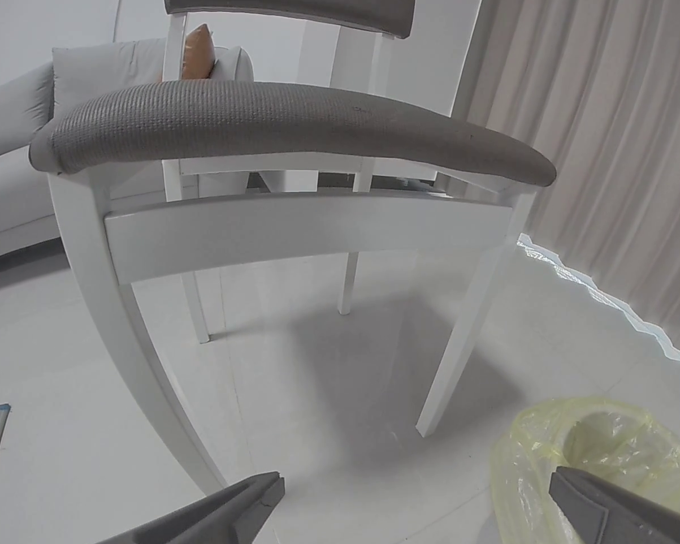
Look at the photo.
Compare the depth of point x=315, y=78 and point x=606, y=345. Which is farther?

point x=315, y=78

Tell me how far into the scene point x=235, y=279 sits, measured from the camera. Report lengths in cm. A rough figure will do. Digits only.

85

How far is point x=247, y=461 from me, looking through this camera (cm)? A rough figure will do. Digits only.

39

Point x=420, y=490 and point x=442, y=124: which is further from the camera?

point x=420, y=490

